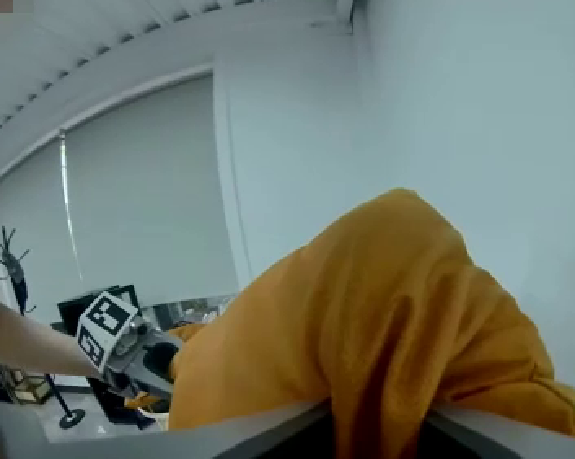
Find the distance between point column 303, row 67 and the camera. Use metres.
Approximately 1.71 m.
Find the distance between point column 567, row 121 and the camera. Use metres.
Approximately 0.26 m.
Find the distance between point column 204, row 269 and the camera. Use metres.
Approximately 2.14 m.
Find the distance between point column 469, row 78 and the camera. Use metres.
Approximately 0.55 m.
